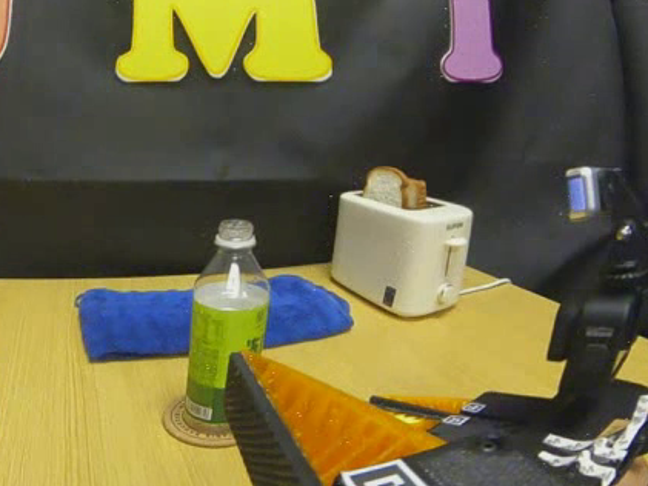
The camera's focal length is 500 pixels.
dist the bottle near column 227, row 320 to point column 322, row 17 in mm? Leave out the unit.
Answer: 557
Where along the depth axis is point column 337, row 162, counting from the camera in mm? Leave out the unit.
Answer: 741
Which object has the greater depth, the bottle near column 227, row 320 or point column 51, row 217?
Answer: point column 51, row 217
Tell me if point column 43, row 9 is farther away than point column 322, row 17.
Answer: no
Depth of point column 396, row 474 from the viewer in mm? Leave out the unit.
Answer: 90
